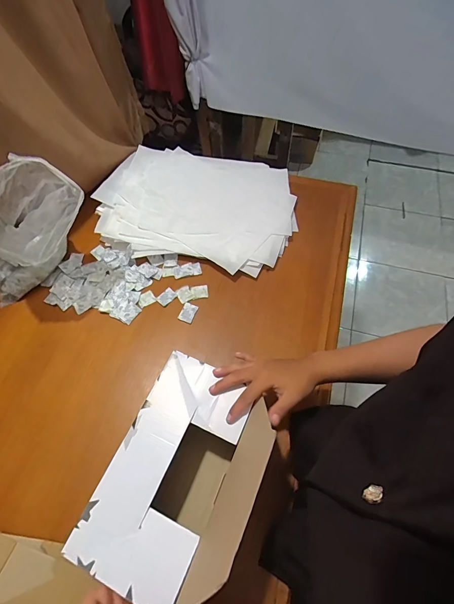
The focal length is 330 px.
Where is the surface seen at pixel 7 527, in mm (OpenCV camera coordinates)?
(-314, 323, 472)

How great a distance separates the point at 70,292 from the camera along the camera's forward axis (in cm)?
67.6

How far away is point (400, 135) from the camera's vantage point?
1.041m

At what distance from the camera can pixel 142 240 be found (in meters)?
0.707

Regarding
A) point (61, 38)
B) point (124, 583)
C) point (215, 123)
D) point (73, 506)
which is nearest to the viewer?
point (124, 583)

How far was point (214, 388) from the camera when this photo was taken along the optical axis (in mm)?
472

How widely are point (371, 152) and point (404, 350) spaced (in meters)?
1.673

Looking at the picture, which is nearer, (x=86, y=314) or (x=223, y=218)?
(x=86, y=314)

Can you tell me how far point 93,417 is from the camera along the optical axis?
22.12 inches

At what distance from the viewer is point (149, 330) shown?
0.644 meters

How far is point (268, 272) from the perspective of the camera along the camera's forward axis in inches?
27.14

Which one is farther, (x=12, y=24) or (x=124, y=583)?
(x=12, y=24)

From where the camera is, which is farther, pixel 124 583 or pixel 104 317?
pixel 104 317

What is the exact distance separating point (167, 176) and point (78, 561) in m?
0.740

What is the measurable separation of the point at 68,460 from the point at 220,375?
11.35 inches

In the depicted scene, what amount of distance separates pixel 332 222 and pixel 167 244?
37.6 centimetres

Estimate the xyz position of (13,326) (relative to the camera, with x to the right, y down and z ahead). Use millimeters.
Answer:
(-419, 48, 648)

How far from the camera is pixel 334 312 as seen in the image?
65.3 cm

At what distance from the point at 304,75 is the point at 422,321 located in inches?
42.16

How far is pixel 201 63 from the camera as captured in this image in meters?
0.928

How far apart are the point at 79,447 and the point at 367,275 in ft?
4.590

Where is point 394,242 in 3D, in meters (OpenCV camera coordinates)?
(0.810, -0.290, 1.591)

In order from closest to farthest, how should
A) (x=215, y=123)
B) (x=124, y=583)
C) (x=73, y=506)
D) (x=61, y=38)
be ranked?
(x=124, y=583) → (x=73, y=506) → (x=61, y=38) → (x=215, y=123)
